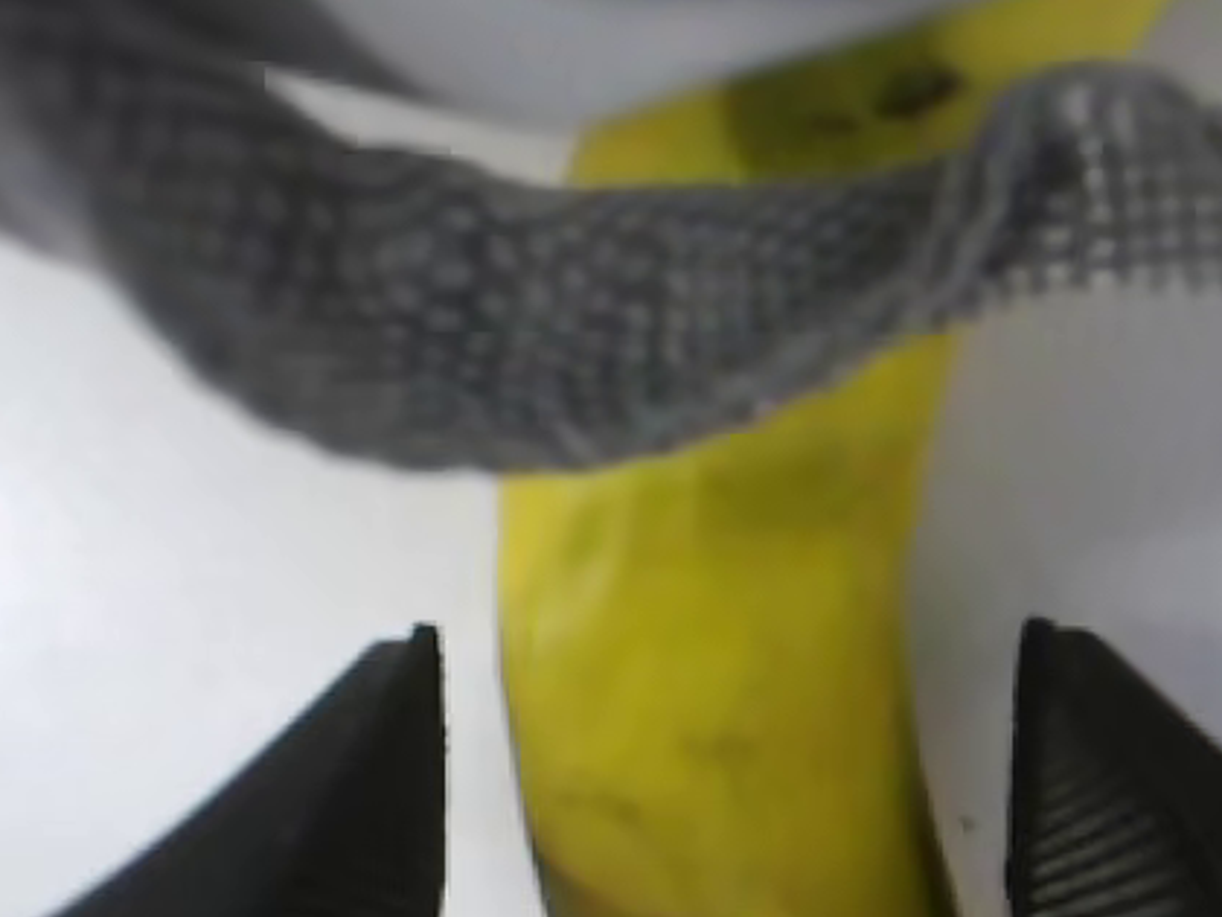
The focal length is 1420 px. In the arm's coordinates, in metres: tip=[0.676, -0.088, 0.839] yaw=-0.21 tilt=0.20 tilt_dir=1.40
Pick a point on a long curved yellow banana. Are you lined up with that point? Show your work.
Long curved yellow banana: at (746, 895)
Spot straight below the gripper: (723, 727)
Offset right in the image ≈ 0.002 m
Offset up in the image ≈ -0.009 m
Image right, in the arm's axes = (cos(yaw), sin(yaw)) = (cos(-0.21), sin(-0.21)) = (0.978, -0.208)
Image up, in the arm's axes = (-sin(yaw), cos(yaw)) = (0.208, 0.978)
Move = offset right × image right + offset up × image up = 0.002 × (0.978, -0.208) + (-0.009) × (0.208, 0.978) = (0.000, -0.009) m
Goal = tip + move = (0.676, -0.088) + (0.000, -0.009) = (0.676, -0.097) m
Length of the move = √(0.000² + (-0.009)²) = 0.009 m
Lined up (within 0.02 m)? 0.009 < 0.02, so yes
